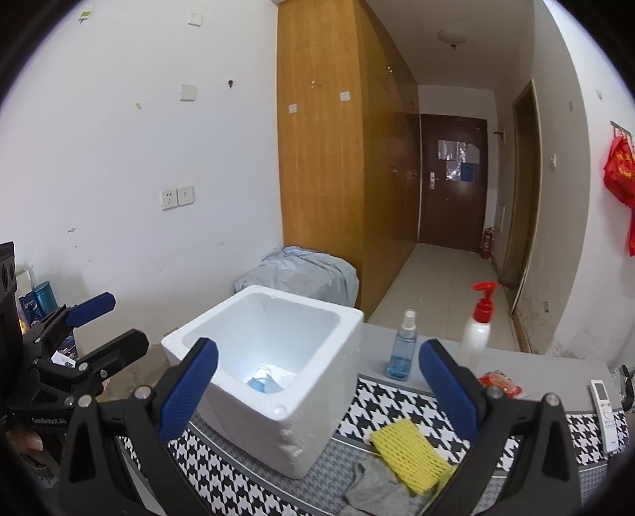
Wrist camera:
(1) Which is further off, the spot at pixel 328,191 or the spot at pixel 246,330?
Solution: spot at pixel 328,191
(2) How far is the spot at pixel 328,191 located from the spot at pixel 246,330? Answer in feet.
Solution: 4.0
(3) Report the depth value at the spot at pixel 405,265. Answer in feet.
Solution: 9.2
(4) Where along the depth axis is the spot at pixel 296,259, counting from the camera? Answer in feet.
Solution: 5.0
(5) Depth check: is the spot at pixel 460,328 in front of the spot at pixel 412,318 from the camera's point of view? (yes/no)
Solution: no
